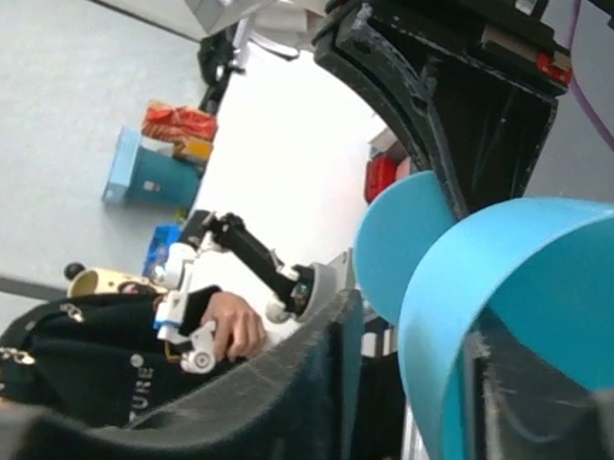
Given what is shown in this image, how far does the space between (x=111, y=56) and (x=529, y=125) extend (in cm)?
320.6

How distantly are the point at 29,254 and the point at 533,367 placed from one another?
9.681ft

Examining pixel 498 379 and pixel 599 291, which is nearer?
pixel 498 379

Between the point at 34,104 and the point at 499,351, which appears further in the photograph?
the point at 34,104

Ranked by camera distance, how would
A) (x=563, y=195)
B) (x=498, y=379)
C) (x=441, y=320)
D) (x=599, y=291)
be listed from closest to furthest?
(x=498, y=379) → (x=441, y=320) → (x=599, y=291) → (x=563, y=195)

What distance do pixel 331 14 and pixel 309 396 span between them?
198 millimetres

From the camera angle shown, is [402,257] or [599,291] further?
[402,257]

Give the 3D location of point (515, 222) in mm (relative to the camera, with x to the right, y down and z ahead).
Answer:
(49, -2, 139)

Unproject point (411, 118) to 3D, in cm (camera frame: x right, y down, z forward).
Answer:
(4.5, -4.8, 25.9)

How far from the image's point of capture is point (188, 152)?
292.1 cm

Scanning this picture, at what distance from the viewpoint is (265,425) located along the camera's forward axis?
78mm

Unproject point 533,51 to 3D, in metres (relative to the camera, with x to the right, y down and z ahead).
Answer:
(0.095, -0.076, 0.246)

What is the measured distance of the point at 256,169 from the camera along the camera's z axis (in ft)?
9.575

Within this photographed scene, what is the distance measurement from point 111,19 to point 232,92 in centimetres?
75.2

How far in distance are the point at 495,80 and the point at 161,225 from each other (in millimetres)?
2781

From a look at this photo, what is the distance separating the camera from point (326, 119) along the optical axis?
122.68 inches

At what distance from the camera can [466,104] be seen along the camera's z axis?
25.4 centimetres

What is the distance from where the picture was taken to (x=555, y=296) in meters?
0.162

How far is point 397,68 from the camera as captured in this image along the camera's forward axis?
240 millimetres

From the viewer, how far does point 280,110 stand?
3065mm

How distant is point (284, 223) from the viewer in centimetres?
285.8

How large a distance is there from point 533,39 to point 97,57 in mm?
3211

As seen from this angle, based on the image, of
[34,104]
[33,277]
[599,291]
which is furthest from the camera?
[34,104]
